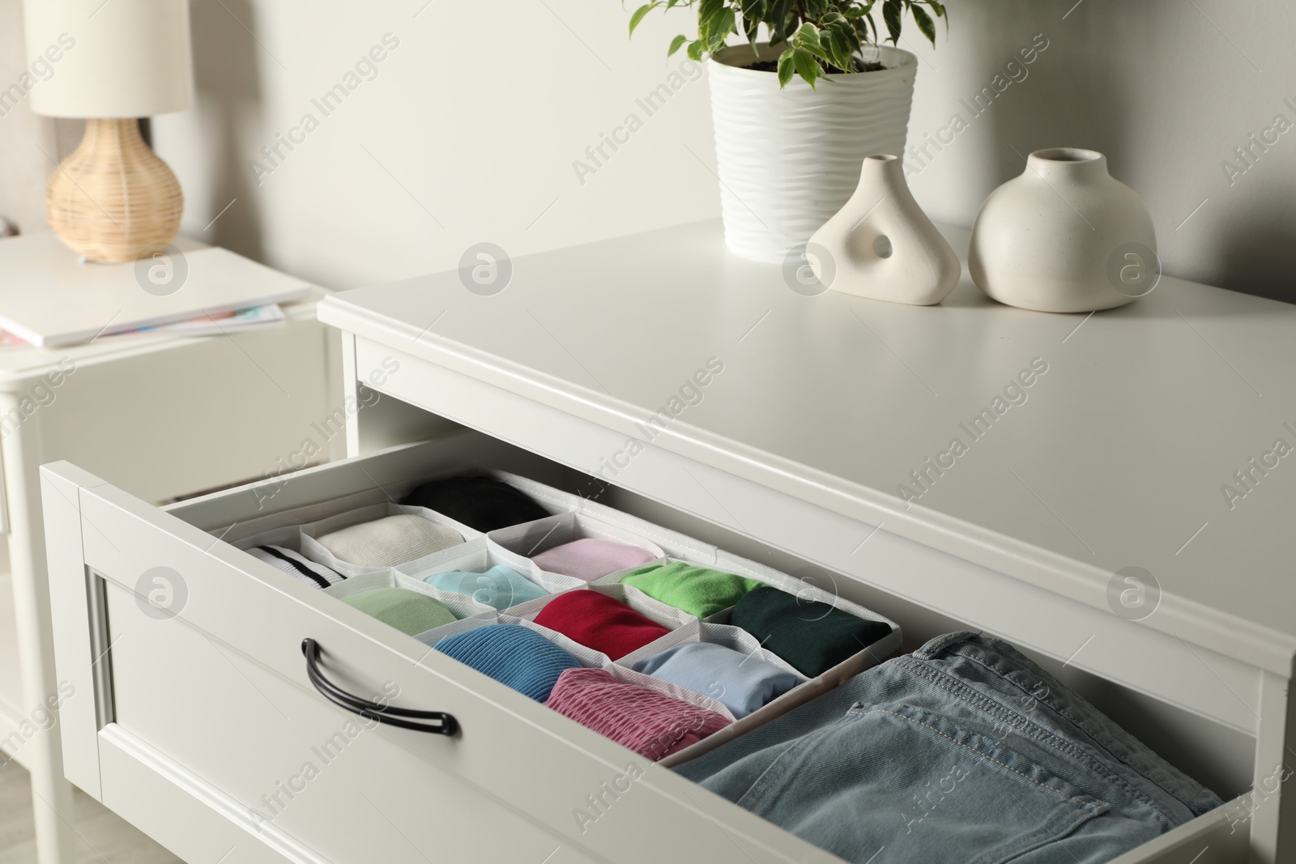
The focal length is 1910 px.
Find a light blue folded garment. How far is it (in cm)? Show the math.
Position in the image: (721, 675)
Endpoints: (639, 661), (800, 683)
Apparent size = sqrt((800 - 639)**2 + (683 - 661)**2) = 162 px
Real size ~ 9.4 cm
Depth = focal length * real size / apparent size = 1910 * 9.4 / 162 = 110.8 cm
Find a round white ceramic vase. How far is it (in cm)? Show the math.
Position in the image: (799, 144)
Endpoints: (723, 216), (897, 48)
Apparent size = sqrt((897 - 723)**2 + (216 - 48)**2) = 242 px
Real size ~ 15.7 cm
Depth = focal length * real size / apparent size = 1910 * 15.7 / 242 = 123.9 cm
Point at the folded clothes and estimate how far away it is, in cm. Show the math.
Position in the image: (633, 712)
Endpoints: (554, 689), (722, 728)
Apparent size = sqrt((722 - 554)**2 + (728 - 689)**2) = 172 px
Real size ~ 9.5 cm
Depth = focal length * real size / apparent size = 1910 * 9.5 / 172 = 105.5 cm
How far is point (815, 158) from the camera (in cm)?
122.9
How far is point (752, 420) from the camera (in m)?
1.012
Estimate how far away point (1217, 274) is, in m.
1.217
